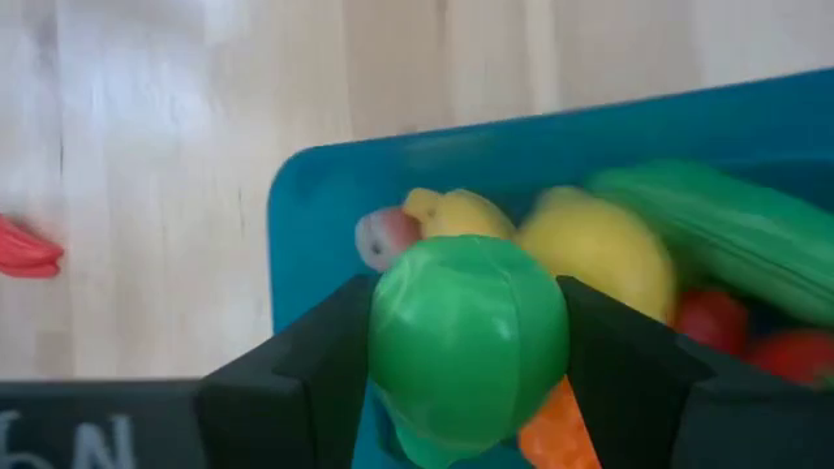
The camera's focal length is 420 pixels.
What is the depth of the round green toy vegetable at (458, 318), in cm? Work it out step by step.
Actual size ≈ 4.5 cm
Opposite edges: (424, 241), (510, 434)
Size in pixels = √((510 − 424)² + (434 − 241)²) = 211 px
Distance = focal length × actual size ÷ size in pixels = 420 × 4.5 ÷ 211 = 9.0 cm
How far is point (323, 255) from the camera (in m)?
0.151
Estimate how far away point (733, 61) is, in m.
0.148
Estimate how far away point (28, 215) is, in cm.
31.7
